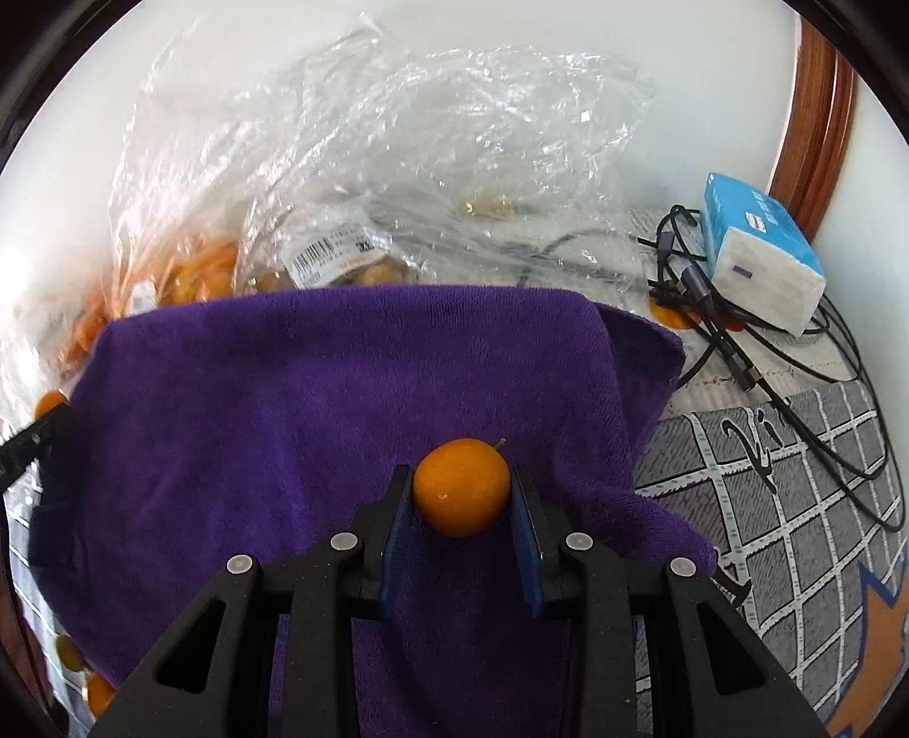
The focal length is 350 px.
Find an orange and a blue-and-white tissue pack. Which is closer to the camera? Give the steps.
Orange: pixel (462, 485), depth ~ 9.9 cm
Blue-and-white tissue pack: pixel (739, 242), depth ~ 15.3 cm
Compare the depths: 9.9 < 15.3
Answer: orange
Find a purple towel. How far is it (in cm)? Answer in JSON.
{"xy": [238, 426], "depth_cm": 14.6}
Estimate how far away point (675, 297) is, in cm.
18.6
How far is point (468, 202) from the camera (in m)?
0.196
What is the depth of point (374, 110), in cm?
15.8
